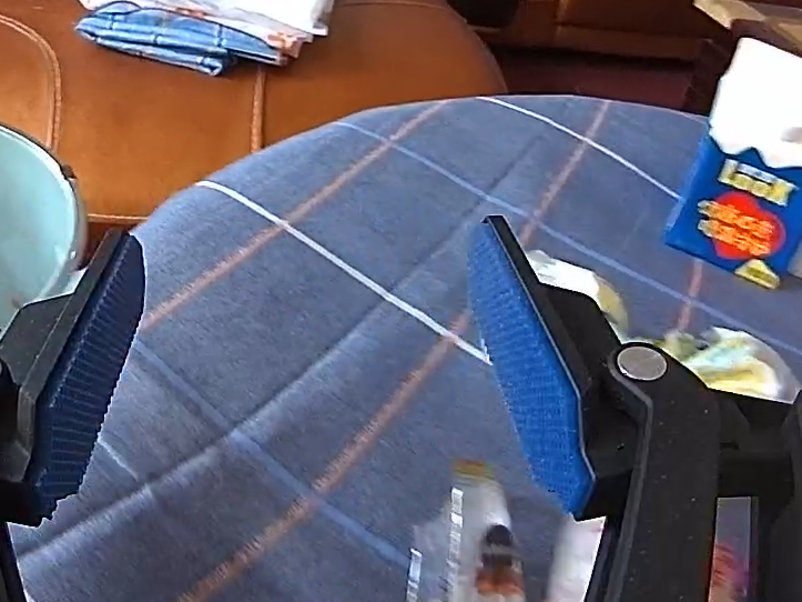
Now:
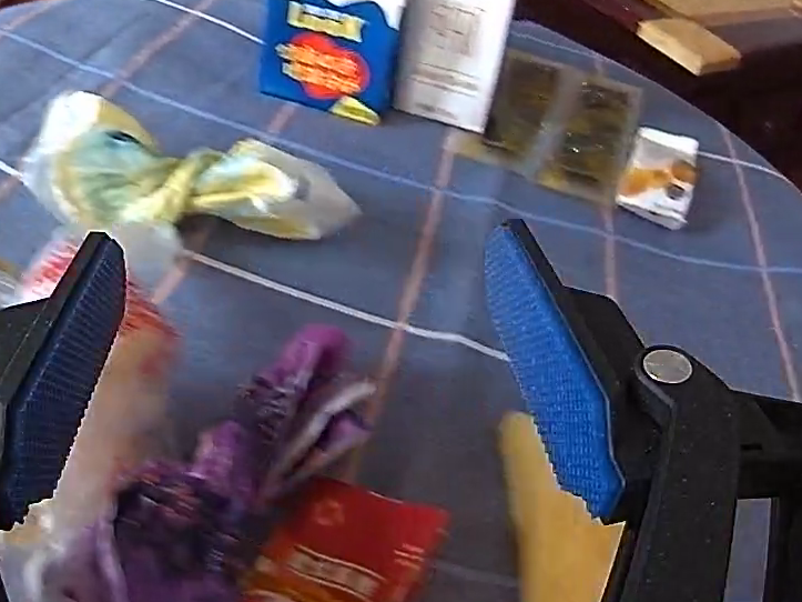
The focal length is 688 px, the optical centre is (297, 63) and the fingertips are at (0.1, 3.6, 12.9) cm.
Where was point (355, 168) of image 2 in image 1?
[768, 340]
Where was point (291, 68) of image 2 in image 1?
[707, 224]
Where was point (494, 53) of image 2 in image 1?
out of view
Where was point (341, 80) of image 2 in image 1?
[753, 242]
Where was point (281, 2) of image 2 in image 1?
[717, 159]
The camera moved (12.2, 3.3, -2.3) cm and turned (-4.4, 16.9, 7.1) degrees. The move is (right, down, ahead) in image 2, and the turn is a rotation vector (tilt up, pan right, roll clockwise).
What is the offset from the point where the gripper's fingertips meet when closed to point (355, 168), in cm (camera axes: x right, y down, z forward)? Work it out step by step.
Match in image 1: (768, 340)
Lens distortion: too large to triangulate
Depth ≈ 33.1 cm
Right of the camera = (x - centre x) × depth / focal length = (355 - 297) × 33.1 / 688 = 2.8 cm
Down from the camera = (y - centre y) × depth / focal length = (168 - 63) × 33.1 / 688 = 5.1 cm
Offset = (right, down, depth) - fingertips = (2.8, 5.1, 33.1) - (0.1, 3.6, 12.9) = (2.7, 1.5, 20.2) cm
Would the fingertips close on that exact spot? no
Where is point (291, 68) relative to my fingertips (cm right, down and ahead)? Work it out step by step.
Match in image 1: (707, 224)
Lens distortion: too large to triangulate
Depth ≈ 37.2 cm
Right of the camera = (x - centre x) × depth / focal length = (291 - 297) × 37.2 / 688 = -0.3 cm
Down from the camera = (y - centre y) × depth / focal length = (68 - 63) × 37.2 / 688 = 0.3 cm
Offset = (right, down, depth) - fingertips = (-0.3, 0.3, 37.2) - (0.1, 3.6, 12.9) = (-0.4, -3.3, 24.3) cm
Would the fingertips close on that exact spot? no
